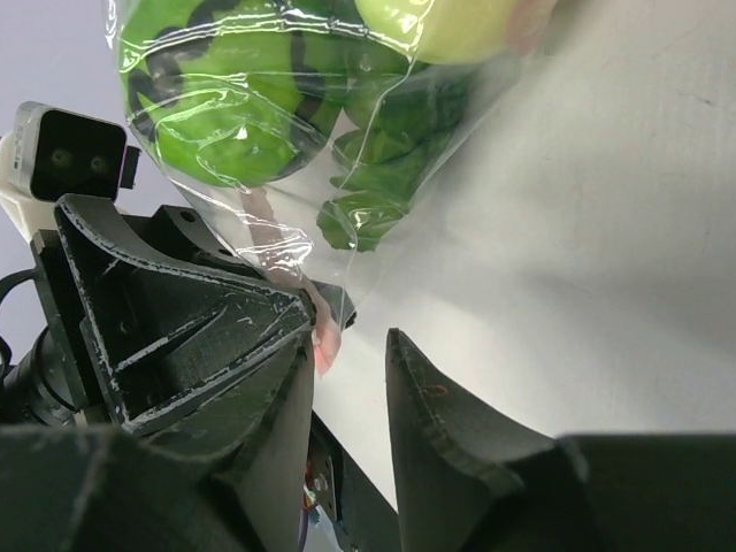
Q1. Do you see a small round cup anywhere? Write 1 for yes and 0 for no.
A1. 0

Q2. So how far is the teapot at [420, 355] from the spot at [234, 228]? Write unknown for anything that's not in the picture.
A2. unknown

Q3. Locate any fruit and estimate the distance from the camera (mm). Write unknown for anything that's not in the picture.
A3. [221, 91], 136 mm

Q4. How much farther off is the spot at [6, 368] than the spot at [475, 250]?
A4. ~48 mm

